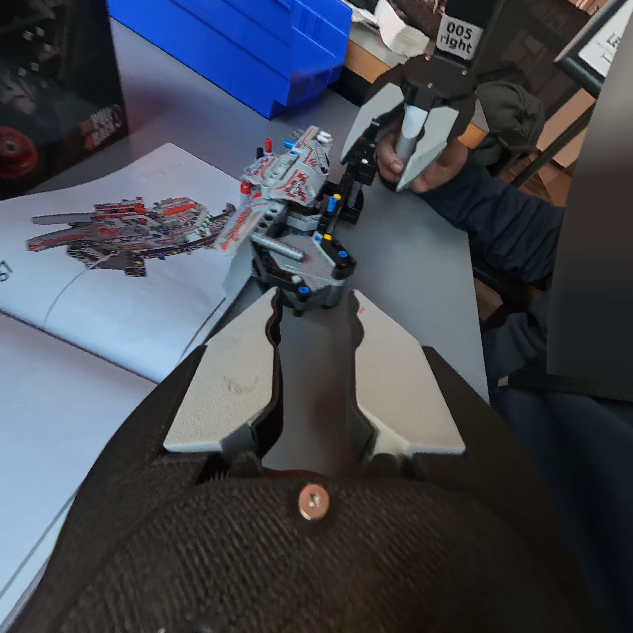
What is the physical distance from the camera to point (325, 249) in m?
0.165

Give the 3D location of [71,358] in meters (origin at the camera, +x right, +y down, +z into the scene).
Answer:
(-0.115, 0.020, 0.125)

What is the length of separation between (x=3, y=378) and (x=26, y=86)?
156mm

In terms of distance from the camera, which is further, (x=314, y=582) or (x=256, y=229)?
(x=256, y=229)

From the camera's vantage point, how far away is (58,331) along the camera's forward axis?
132 millimetres

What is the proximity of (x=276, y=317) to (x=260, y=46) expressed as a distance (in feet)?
1.087

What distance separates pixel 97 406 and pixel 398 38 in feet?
2.308

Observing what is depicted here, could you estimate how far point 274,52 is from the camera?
10.87 inches

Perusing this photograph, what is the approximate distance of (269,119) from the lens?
333mm

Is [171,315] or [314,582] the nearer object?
[314,582]

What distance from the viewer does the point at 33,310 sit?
130 millimetres

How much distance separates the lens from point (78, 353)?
0.129m

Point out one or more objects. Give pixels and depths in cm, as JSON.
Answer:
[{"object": "open instruction booklet", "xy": [102, 291], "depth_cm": 14.0}, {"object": "blue bin", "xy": [240, 45], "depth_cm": 28.4}, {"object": "grey table", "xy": [410, 274], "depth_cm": 28.2}]

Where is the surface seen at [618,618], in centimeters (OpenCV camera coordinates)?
(17.5, 17.5, 15.4)

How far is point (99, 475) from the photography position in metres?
0.058

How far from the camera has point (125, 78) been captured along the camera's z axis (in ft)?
0.870

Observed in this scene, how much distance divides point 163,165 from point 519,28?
58.67 inches

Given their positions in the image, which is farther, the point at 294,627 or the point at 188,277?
the point at 188,277
